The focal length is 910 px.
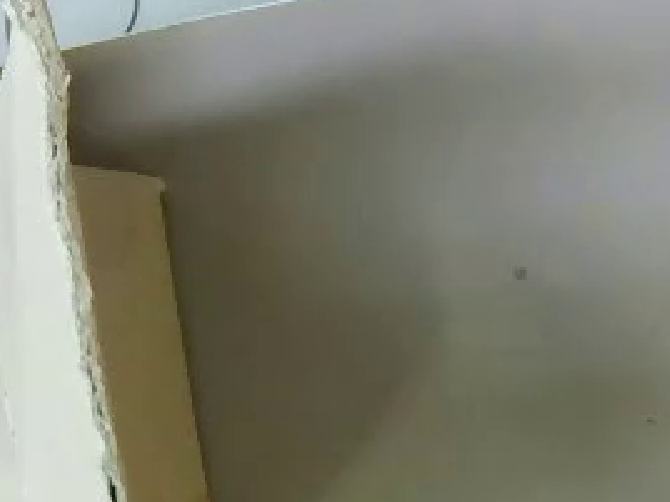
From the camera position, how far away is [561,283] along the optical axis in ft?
0.91

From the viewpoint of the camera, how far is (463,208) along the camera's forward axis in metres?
0.28

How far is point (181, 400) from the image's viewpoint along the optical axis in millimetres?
297

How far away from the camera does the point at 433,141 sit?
285 mm

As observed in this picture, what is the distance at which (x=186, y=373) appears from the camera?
0.30 metres

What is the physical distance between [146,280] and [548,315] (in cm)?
12.8

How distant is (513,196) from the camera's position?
0.28 metres

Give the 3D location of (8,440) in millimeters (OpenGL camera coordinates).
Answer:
(-124, -70, -324)

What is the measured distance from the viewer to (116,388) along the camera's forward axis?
0.846 feet

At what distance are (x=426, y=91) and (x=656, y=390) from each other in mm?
118

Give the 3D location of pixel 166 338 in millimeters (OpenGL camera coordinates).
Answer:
(-56, -28, -296)

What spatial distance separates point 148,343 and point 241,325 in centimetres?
3.4

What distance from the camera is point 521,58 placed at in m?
0.28

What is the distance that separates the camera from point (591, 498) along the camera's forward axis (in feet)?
0.90

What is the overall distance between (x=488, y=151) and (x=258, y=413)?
0.12 metres

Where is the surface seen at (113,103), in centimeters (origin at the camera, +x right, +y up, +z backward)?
(-7.7, 5.3, -31.2)

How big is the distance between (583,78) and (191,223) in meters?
0.14

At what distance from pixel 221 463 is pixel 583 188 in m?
0.15
